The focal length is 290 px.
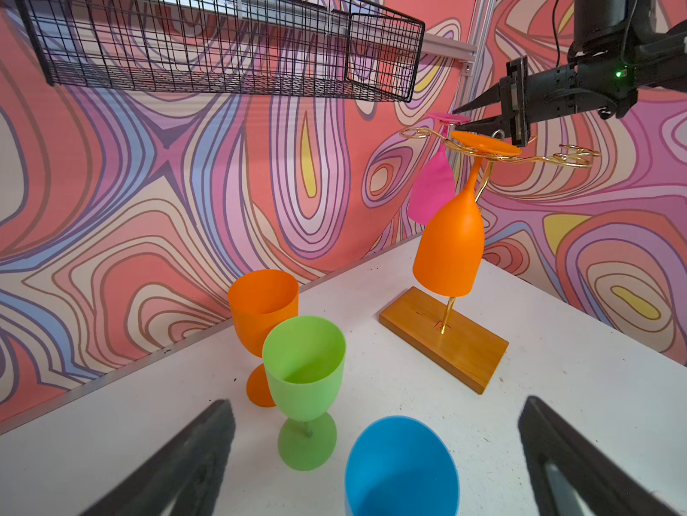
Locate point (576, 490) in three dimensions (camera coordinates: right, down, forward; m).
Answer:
(0.057, 0.053, 0.065)

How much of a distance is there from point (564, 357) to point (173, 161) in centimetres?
72.2

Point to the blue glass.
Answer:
[398,465]

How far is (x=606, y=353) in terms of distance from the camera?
20.10 inches

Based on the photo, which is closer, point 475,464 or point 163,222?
point 475,464

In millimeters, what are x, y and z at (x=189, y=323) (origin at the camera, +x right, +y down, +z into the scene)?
(-268, 107, 543)

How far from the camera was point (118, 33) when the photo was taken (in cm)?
34.6

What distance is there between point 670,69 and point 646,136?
35.2 centimetres

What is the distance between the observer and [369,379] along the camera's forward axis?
46.4cm

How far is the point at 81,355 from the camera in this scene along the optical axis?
0.46m

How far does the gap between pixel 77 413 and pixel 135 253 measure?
0.21 metres

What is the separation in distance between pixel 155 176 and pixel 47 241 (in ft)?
0.45

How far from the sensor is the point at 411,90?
0.39 metres

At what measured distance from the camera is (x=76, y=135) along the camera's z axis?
0.36 m

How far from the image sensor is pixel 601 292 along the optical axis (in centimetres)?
61.3

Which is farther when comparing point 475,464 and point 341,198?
point 341,198

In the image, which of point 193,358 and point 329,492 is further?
point 193,358

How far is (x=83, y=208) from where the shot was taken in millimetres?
394
